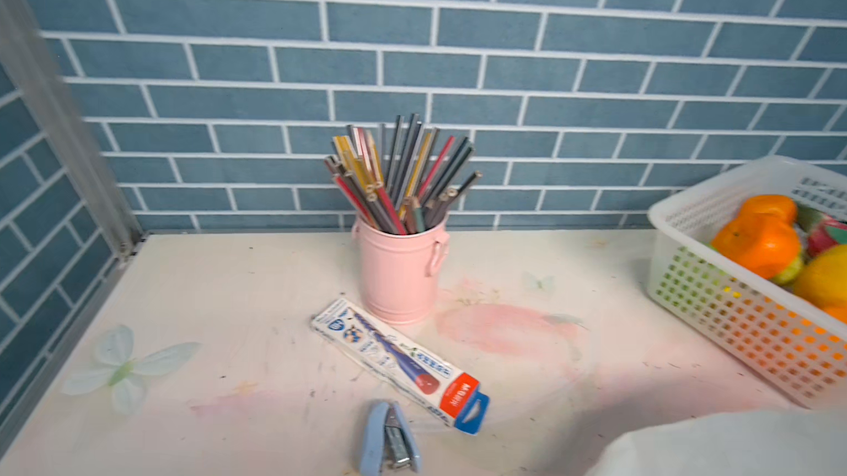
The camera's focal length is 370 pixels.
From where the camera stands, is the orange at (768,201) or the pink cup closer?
the pink cup

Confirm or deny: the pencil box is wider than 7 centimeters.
no

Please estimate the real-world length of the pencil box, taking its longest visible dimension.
roughly 20.2 centimeters

